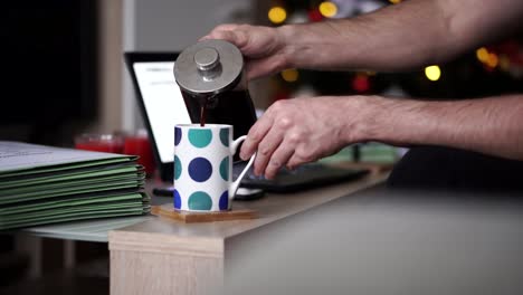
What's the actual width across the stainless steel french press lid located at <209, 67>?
9 cm
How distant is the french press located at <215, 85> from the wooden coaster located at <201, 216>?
17 cm
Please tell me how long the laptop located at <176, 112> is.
39 cm
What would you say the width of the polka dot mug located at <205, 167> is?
11 cm
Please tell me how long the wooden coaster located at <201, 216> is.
13 cm
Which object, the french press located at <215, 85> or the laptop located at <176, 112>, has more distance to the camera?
The laptop
